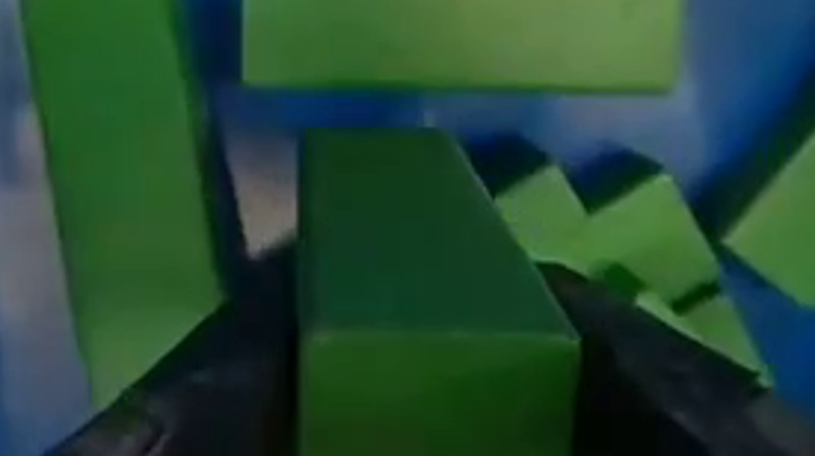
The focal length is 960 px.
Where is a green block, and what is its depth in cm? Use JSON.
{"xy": [431, 19], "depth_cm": 15.4}
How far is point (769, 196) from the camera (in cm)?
17.4
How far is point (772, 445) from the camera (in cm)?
6.5
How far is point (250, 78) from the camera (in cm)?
15.4
